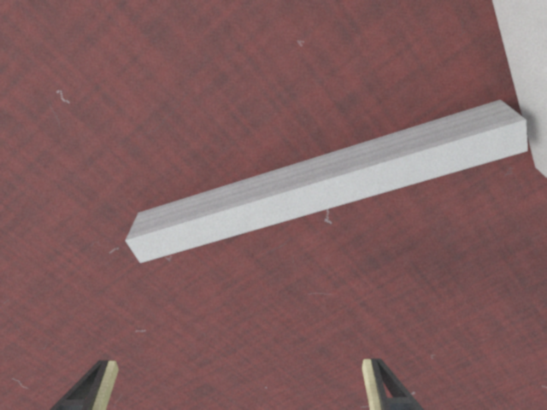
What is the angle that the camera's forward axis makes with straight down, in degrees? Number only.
32
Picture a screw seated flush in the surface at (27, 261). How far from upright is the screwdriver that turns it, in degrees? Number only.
0
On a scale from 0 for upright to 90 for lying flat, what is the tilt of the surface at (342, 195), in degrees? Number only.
90
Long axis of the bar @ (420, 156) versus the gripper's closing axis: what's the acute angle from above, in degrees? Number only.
19
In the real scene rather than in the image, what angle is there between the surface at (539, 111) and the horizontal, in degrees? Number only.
90
